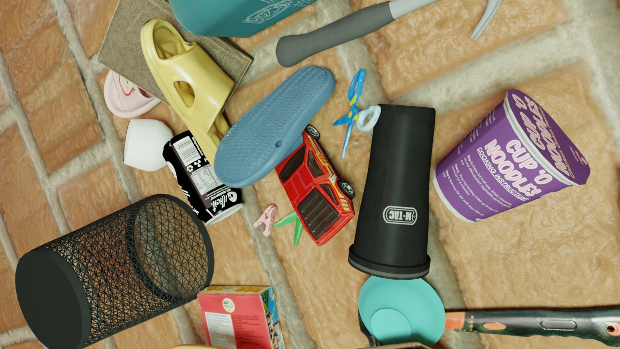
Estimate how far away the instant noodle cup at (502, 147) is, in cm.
50.2
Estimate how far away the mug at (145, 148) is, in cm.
78.2
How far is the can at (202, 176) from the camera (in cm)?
72.9
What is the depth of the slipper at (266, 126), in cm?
61.0
